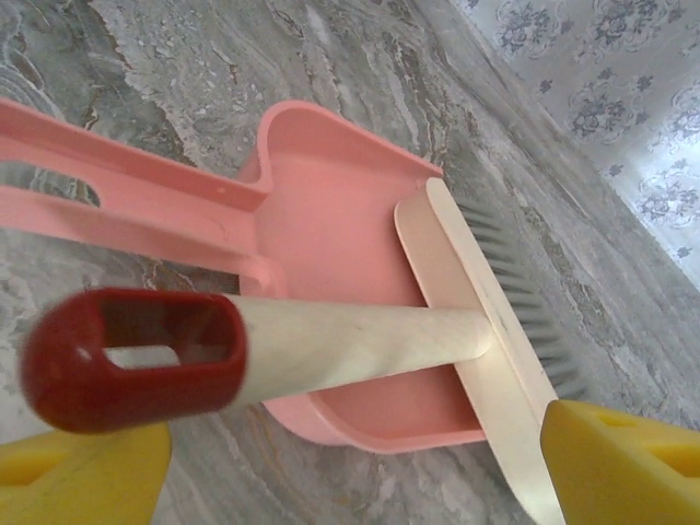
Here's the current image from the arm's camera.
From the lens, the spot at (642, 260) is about 40.8 cm away.
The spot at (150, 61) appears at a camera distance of 18.0 cm.
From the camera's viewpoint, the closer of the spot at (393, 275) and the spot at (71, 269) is the spot at (71, 269).
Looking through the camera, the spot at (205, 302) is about 7.7 cm away.
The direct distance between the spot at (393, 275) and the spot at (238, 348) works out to 13.0 cm.
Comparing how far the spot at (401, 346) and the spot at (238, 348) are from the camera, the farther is the spot at (401, 346).
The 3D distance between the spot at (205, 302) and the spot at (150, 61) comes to 15.0 cm.
